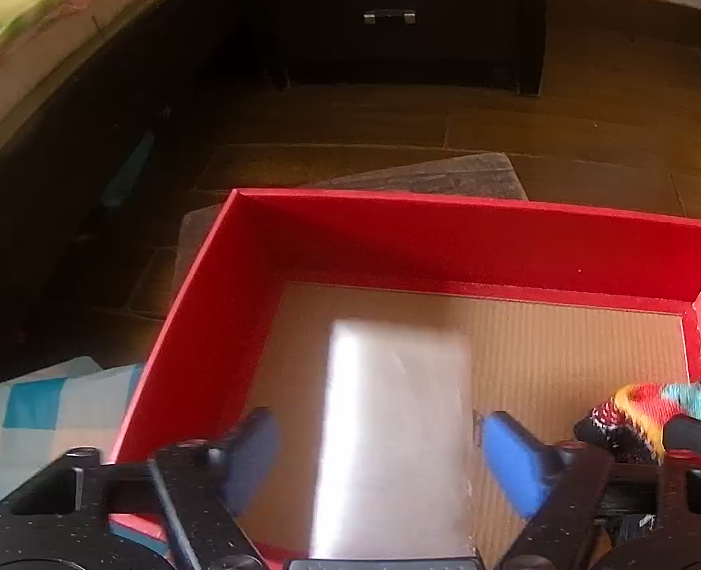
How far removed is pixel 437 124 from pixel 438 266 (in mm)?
608

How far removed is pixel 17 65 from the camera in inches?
15.66

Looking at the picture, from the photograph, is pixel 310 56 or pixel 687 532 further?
pixel 310 56

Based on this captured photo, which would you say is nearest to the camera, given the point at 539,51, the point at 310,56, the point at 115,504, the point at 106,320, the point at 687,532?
the point at 687,532

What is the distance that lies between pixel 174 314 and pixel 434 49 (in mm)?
763

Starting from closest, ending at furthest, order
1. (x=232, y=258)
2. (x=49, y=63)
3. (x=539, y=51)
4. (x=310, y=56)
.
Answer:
(x=232, y=258) → (x=49, y=63) → (x=539, y=51) → (x=310, y=56)

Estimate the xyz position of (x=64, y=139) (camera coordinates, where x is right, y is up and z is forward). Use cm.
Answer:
(-33.4, 17.1, 49.8)

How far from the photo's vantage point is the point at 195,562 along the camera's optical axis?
0.06 m

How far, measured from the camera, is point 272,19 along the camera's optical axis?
0.83m

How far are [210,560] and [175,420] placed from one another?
0.17m

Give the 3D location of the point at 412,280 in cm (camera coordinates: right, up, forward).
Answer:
(3.6, 0.3, 28.9)

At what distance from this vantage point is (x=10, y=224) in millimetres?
439

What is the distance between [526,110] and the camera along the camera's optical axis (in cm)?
81.2

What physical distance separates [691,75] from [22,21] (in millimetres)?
1202

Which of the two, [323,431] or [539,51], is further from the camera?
[539,51]

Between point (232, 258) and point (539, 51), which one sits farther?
point (539, 51)

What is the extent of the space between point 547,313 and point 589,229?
5.9 centimetres

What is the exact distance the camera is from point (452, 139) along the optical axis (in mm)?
788

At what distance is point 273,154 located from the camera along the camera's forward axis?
2.747 feet

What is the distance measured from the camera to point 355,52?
33.69 inches

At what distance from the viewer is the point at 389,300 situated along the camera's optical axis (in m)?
0.29

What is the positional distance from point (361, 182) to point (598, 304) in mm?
197

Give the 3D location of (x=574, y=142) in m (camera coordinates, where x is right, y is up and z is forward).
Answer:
(0.366, 0.240, 0.746)
